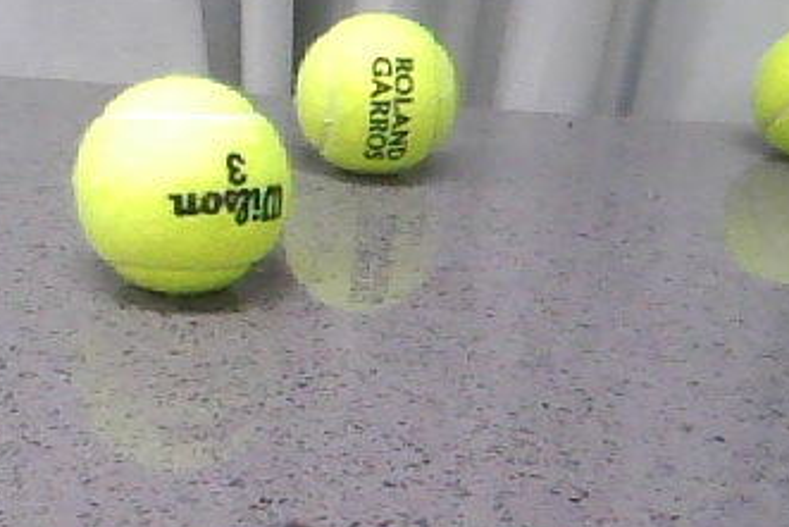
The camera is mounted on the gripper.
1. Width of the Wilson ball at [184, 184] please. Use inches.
Edge to edge, the Wilson ball at [184, 184] spans 2.5 in.
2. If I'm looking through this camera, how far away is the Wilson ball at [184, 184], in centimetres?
The Wilson ball at [184, 184] sits 33.7 cm from the camera.
